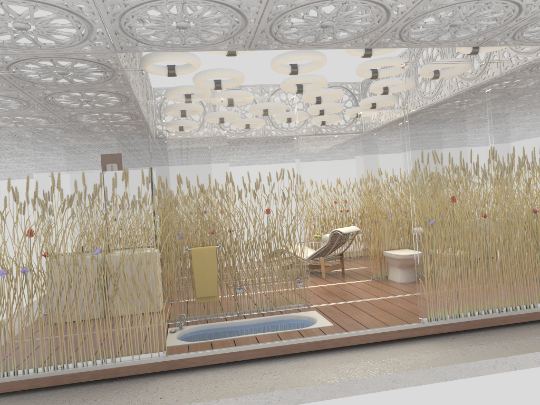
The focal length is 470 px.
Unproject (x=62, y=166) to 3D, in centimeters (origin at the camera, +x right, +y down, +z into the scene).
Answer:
(-180, -31, 406)

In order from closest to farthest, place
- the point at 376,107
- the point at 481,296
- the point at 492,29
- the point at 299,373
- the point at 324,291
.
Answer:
the point at 299,373
the point at 492,29
the point at 481,296
the point at 324,291
the point at 376,107

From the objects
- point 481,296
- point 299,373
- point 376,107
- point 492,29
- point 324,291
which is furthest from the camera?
point 376,107

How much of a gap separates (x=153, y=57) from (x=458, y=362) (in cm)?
436

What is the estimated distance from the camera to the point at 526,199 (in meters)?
4.87

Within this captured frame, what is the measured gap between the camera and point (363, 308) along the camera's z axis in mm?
5483

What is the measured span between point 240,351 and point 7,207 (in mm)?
2403

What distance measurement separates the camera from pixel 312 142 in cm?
964

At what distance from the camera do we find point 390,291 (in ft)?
20.6

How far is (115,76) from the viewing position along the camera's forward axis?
4.15 meters

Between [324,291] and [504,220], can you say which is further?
[324,291]

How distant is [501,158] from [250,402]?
11.3 ft

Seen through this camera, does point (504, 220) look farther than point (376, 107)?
No

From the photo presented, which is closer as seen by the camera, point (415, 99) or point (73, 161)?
point (73, 161)

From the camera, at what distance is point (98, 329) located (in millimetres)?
4094

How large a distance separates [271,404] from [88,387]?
1.63 meters

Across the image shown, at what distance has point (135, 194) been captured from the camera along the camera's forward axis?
4.16 meters

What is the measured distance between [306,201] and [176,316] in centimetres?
473

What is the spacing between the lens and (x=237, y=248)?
18.3 feet

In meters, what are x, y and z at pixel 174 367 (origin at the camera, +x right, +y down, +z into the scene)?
(-0.86, 1.49, 4.22)

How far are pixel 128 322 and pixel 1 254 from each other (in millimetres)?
1204

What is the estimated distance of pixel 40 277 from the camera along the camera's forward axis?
13.2ft

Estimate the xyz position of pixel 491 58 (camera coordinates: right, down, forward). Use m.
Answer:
(3.09, -2.01, 6.53)
